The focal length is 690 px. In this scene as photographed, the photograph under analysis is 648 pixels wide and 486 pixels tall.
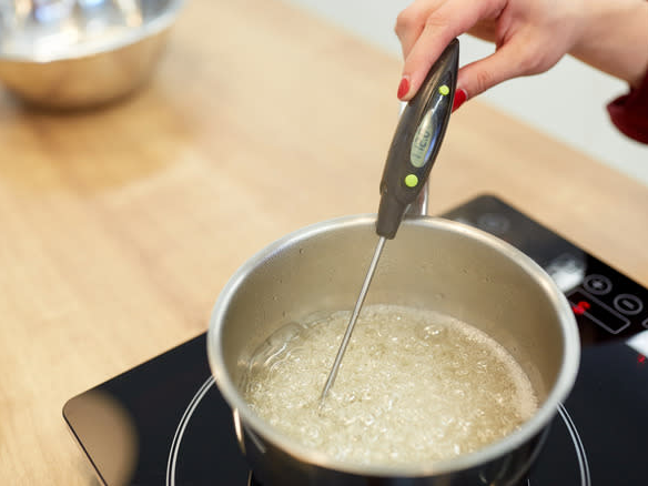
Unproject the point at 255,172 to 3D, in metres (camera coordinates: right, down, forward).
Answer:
(-0.09, -0.09, 0.91)

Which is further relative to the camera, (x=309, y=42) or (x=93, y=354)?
(x=309, y=42)

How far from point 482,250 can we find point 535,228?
0.26 metres

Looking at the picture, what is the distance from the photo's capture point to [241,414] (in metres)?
0.40

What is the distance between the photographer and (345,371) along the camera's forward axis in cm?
54

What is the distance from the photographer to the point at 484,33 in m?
0.78

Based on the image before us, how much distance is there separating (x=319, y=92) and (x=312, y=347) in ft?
1.96

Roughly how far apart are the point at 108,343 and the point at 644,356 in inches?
19.8

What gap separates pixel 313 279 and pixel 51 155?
56 centimetres

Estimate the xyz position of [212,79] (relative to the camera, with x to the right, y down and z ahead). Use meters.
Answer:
(-0.18, -0.26, 1.12)

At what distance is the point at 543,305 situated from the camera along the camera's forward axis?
49 cm

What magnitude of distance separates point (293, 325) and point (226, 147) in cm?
45

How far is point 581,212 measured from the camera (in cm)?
82

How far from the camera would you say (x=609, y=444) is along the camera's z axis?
21.5 inches

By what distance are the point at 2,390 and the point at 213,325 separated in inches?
11.8

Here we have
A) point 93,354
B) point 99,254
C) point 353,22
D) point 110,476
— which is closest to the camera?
point 110,476

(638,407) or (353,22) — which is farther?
(353,22)

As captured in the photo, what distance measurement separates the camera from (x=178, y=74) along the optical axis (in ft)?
3.72

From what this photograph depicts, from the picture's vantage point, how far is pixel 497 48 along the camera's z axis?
0.72 metres

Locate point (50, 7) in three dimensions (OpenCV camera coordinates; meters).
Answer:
(-0.45, -0.39, 1.14)

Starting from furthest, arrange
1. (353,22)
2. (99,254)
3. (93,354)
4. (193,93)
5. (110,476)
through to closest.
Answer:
(353,22) > (193,93) > (99,254) > (93,354) > (110,476)

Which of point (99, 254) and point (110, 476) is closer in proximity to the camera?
point (110, 476)

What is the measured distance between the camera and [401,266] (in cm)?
59
